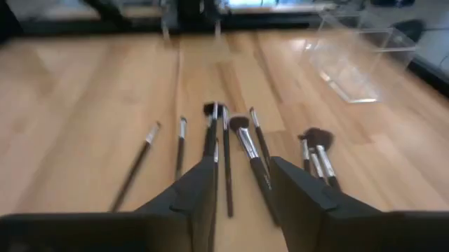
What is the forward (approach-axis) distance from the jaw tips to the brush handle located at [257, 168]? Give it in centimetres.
10.8 cm

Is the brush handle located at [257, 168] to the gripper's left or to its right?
right

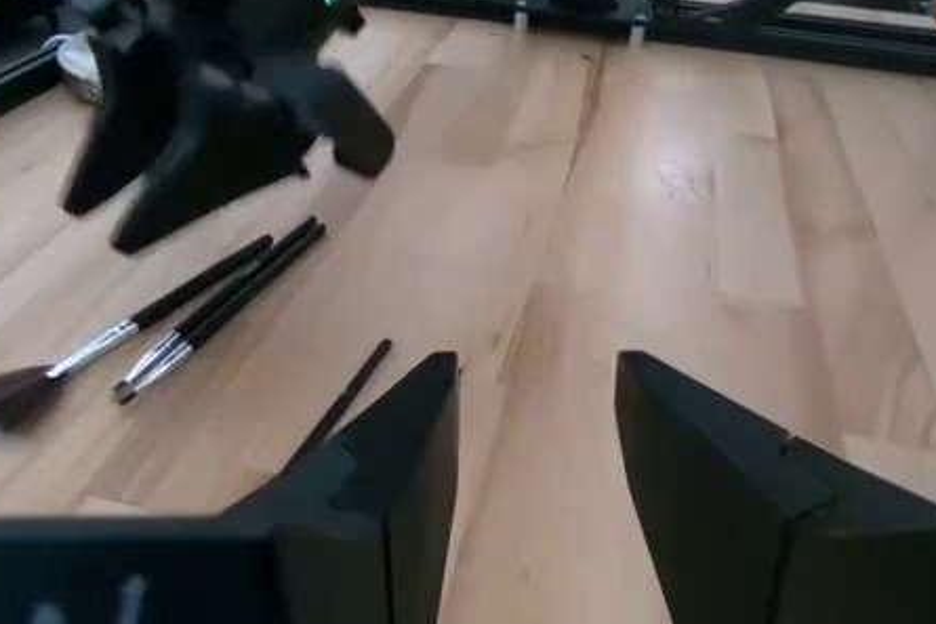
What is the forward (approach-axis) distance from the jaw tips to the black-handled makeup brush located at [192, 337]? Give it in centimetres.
17.9 cm

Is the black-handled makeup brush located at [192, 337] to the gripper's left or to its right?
left

